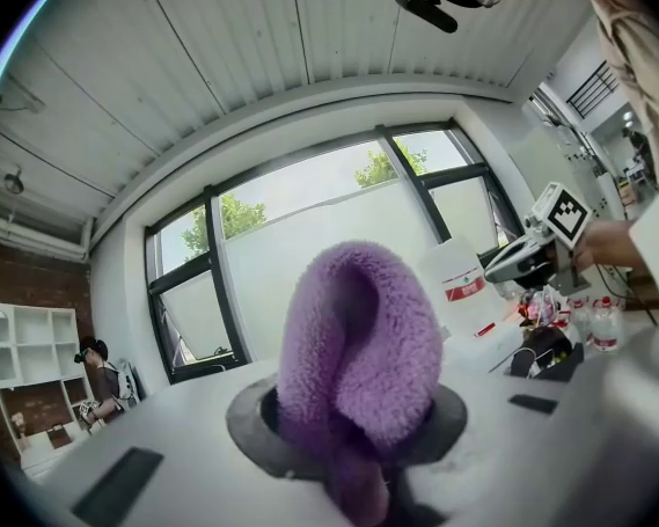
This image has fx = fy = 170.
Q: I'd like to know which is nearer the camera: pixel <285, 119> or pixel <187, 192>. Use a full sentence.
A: Of pixel <285, 119> and pixel <187, 192>, the shallower in depth is pixel <285, 119>.
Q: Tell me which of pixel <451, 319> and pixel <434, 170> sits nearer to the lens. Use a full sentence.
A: In this photo, of pixel <451, 319> and pixel <434, 170>, the one closer to the camera is pixel <451, 319>.
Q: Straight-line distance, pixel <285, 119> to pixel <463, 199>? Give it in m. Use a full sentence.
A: The direct distance between pixel <285, 119> and pixel <463, 199> works out to 1.73 m.
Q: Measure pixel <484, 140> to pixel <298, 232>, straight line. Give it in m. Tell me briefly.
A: The distance of pixel <484, 140> from pixel <298, 232> is about 2.04 m.
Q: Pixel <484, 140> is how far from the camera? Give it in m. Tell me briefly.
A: In camera coordinates, pixel <484, 140> has a depth of 1.12 m.
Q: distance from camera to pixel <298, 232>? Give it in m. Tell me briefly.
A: The z-distance from the camera to pixel <298, 232> is 1.37 m.
